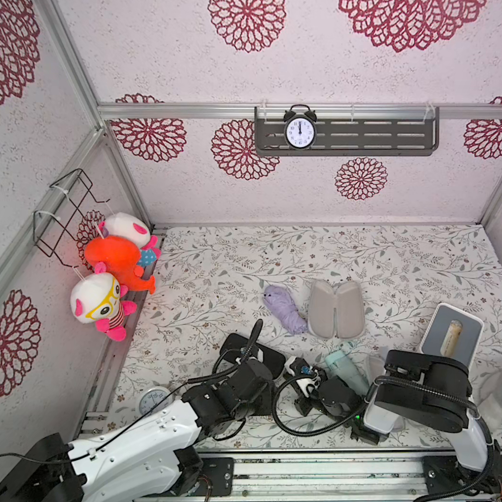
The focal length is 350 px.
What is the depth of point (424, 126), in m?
0.96
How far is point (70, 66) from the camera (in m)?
0.84
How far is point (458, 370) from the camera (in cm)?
53.4
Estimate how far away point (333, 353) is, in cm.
92.8
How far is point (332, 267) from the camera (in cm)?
113.5
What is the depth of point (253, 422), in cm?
83.1
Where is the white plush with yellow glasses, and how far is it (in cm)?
(95, 297), 81.3 cm
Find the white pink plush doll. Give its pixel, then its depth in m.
(126, 227), 0.963 m
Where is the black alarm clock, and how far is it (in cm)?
(300, 133), 92.1 cm
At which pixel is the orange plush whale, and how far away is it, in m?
(111, 253), 0.911 m
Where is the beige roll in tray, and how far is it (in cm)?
(453, 335), 94.7 cm
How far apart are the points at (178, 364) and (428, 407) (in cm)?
65.6
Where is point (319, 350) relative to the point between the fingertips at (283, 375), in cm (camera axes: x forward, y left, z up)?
5.4, -9.4, 4.7
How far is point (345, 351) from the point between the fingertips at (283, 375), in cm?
17.3
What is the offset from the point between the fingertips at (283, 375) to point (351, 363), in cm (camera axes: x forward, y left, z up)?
1.2, -17.3, 2.6
